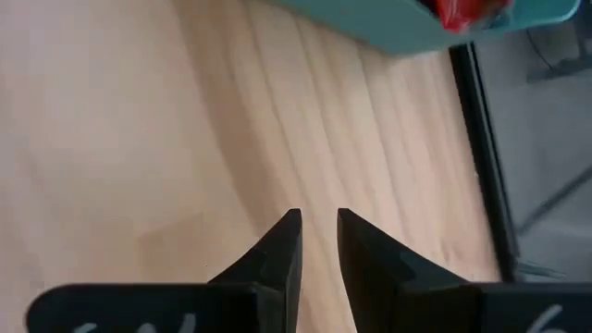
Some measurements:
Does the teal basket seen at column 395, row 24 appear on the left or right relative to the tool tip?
right
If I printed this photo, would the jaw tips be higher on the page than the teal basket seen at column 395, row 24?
no
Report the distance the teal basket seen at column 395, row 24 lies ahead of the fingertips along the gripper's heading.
15.8 cm
